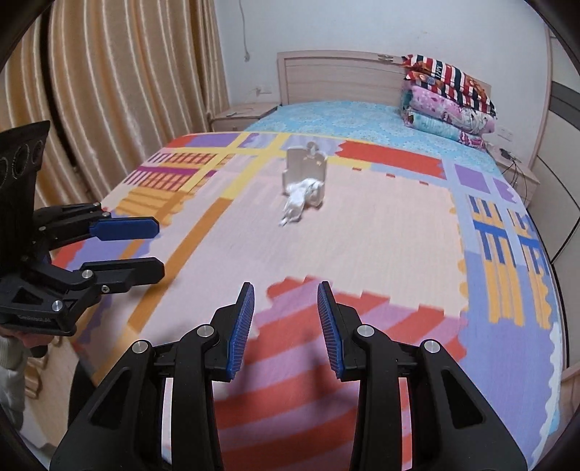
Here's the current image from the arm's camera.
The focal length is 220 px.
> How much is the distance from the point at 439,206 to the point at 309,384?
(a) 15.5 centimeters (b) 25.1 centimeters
(b) 25.1 centimeters
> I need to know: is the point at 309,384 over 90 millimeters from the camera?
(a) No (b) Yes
(b) Yes
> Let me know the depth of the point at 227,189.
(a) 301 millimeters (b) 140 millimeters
(a) 301 millimeters
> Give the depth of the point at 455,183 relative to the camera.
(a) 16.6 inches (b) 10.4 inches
(b) 10.4 inches
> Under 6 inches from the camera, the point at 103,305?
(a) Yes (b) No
(b) No
